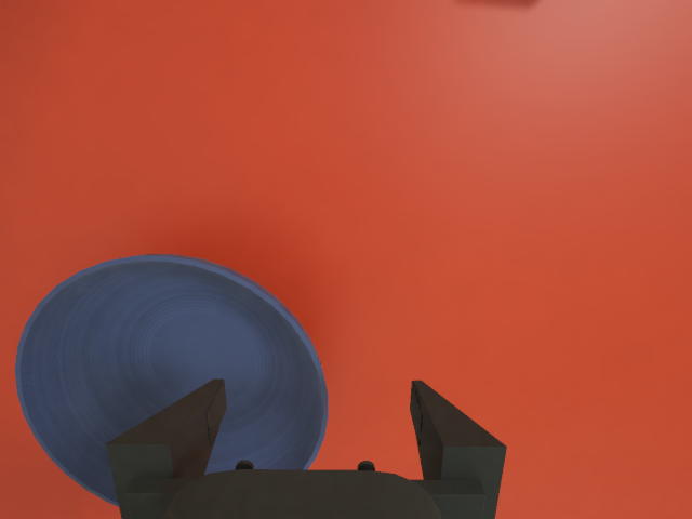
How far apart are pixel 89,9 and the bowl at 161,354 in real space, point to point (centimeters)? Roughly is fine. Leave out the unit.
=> 22
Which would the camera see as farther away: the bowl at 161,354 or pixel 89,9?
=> bowl at 161,354
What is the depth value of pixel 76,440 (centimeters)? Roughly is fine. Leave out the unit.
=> 26
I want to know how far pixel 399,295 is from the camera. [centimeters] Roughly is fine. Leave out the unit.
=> 27
